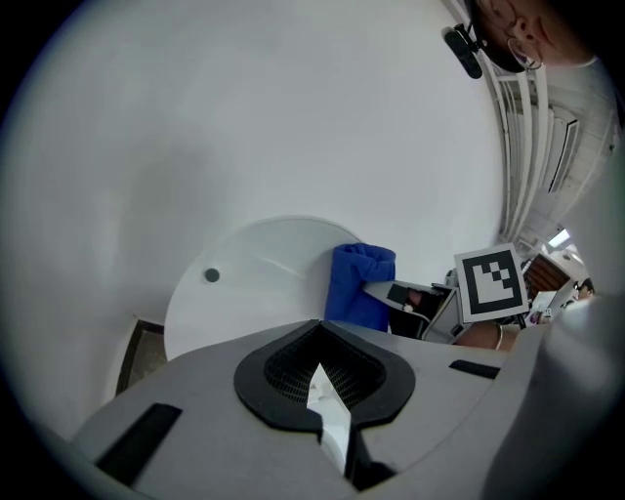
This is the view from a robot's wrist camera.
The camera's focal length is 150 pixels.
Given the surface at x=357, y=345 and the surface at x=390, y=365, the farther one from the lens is the surface at x=357, y=345.
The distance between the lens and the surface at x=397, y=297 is 6.0 inches.
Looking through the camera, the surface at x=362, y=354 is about 2.5 inches away.
